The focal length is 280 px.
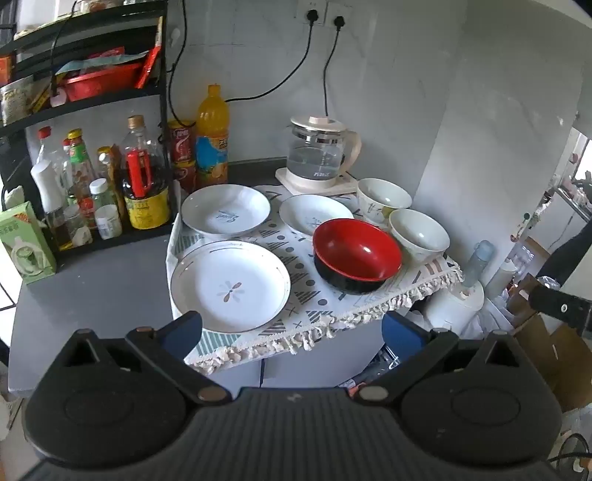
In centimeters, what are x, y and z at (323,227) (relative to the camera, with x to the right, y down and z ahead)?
(5.7, -3.7, 50.6)

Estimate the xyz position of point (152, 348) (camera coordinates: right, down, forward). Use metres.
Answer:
(-0.045, 0.032, 0.076)

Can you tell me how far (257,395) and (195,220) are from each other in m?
0.566

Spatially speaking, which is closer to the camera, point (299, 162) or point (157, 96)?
point (157, 96)

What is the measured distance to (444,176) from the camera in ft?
3.618

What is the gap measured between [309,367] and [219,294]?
35.2 centimetres

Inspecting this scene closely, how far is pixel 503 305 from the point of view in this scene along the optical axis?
41.01 inches

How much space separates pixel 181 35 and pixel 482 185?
3.858 feet

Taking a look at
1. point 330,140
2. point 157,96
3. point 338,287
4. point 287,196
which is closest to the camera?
point 338,287

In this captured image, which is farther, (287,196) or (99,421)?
(287,196)

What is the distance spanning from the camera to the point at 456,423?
44mm

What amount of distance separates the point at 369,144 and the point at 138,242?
82.2cm

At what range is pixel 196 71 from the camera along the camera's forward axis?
1.730 ft

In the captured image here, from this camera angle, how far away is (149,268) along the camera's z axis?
475mm

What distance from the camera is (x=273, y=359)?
514 mm

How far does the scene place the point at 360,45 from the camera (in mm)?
649

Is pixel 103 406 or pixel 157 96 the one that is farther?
pixel 157 96

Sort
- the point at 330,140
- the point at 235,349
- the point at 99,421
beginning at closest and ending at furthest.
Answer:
the point at 99,421
the point at 235,349
the point at 330,140

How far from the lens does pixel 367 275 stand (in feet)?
1.626

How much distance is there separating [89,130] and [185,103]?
0.804 feet

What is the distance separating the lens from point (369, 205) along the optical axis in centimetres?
62.8

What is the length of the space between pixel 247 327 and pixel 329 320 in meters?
0.137

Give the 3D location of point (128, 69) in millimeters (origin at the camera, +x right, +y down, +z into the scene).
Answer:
(-294, -319, 354)
